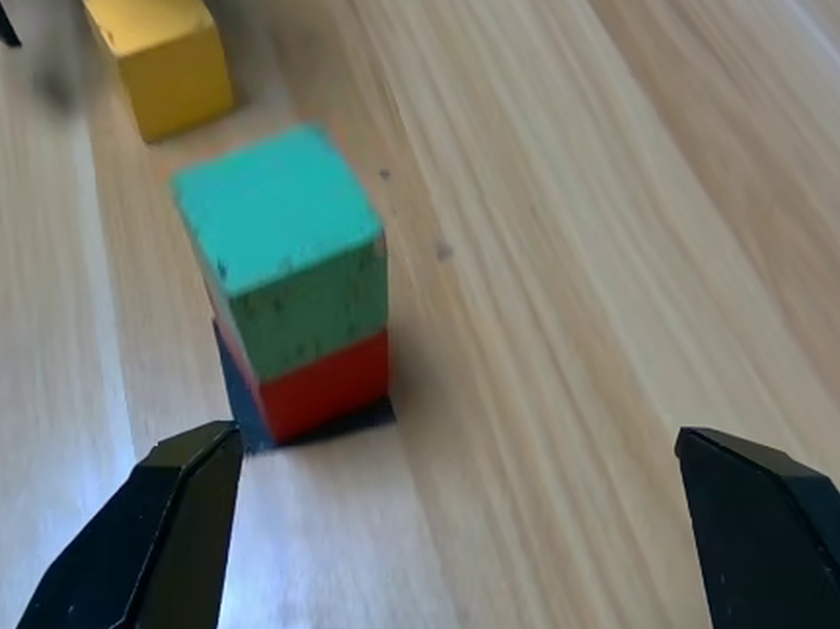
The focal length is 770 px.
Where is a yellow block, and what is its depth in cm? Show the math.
Pixel: (149, 16)
Edges: (117, 68), (215, 26)
Span in the image = sqrt((215 - 117)^2 + (68 - 26)^2) = 107 px
Real span: about 4.0 cm
Distance = focal length * real span / span in the image = 770 * 4.0 / 107 = 28.8 cm
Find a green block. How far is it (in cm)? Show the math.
Pixel: (283, 224)
Edges: (253, 146), (330, 352)
Span in the image = sqrt((330 - 253)^2 + (352 - 146)^2) = 220 px
Real span: about 5.6 cm
Distance = focal length * real span / span in the image = 770 * 5.6 / 220 = 19.6 cm
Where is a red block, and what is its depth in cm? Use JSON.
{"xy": [343, 380], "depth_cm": 22.7}
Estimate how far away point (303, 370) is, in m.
0.212
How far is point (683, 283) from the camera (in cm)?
26.1
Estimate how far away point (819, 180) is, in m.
0.282
